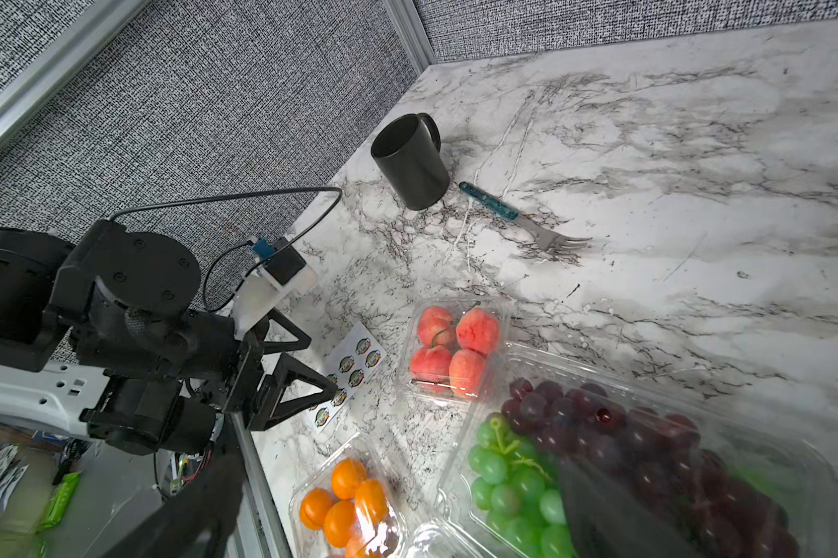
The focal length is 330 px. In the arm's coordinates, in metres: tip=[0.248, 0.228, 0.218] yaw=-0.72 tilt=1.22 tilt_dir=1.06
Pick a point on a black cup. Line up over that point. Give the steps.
Black cup: at (405, 150)
Where the gripper would land: (531, 538)
Offset right in the image ≈ -0.058 m
Offset up in the image ≈ 0.388 m
Image right, in the arm's axes = (cos(yaw), sin(yaw)) = (cos(-0.72), sin(-0.72)) = (0.752, -0.659)
Image up, in the arm's axes = (-sin(yaw), cos(yaw)) = (0.659, 0.752)
Move = offset right * image right + offset up * image up = -0.058 * (0.752, -0.659) + 0.388 * (0.659, 0.752) = (0.212, 0.330) m
Target = tip + move = (0.248, 0.228) + (0.212, 0.330) = (0.460, 0.558) m
Length of the move = sqrt(0.212^2 + 0.330^2) = 0.392 m
Lined up before moving (within 0.02 m)? 0.392 >= 0.02, so no
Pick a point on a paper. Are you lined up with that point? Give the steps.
Paper: at (352, 365)
Where the gripper would land: (531, 538)
Offset right in the image ≈ -0.194 m
Offset up in the image ≈ 0.183 m
Image right, in the arm's axes = (cos(yaw), sin(yaw)) = (cos(-0.72), sin(-0.72)) = (0.752, -0.659)
Image up, in the arm's axes = (-sin(yaw), cos(yaw)) = (0.659, 0.752)
Move = offset right * image right + offset up * image up = -0.194 * (0.752, -0.659) + 0.183 * (0.659, 0.752) = (-0.025, 0.265) m
Target = tip + move = (0.248, 0.228) + (-0.025, 0.265) = (0.223, 0.493) m
Length of the move = sqrt((-0.025)^2 + 0.265^2) = 0.266 m
Lined up (within 0.02 m)? 0.266 >= 0.02, so no
